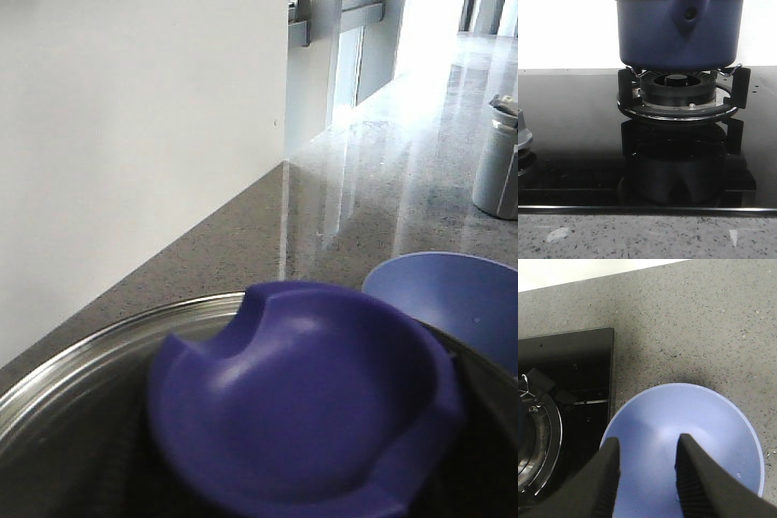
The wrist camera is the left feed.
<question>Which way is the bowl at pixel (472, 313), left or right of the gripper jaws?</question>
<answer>Right.</answer>
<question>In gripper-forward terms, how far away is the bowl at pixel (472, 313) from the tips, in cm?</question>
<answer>29.6 cm.</answer>
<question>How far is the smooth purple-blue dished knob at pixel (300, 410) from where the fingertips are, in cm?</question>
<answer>1.4 cm.</answer>
